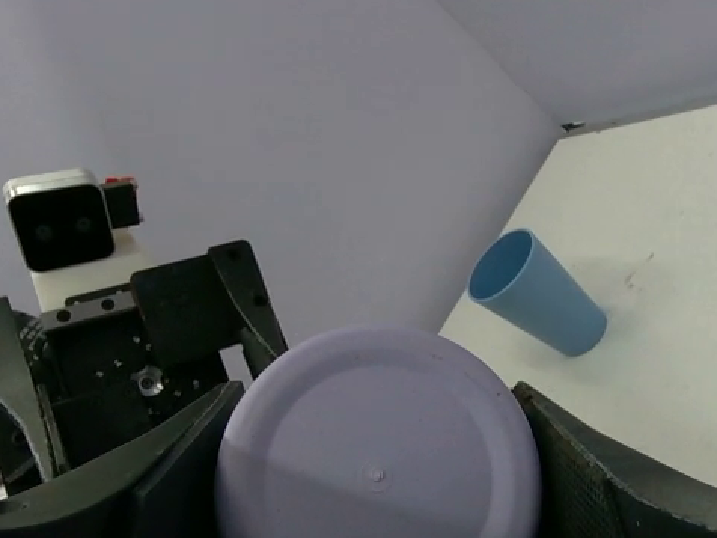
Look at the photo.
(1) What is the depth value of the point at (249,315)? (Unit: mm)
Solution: 273 millimetres
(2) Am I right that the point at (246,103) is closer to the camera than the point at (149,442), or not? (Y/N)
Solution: N
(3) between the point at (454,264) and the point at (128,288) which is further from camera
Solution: The point at (454,264)
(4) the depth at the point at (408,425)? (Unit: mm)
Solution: 110 millimetres
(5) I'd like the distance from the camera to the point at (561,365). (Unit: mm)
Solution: 604 millimetres
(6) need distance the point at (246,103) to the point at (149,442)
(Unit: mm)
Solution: 752 millimetres
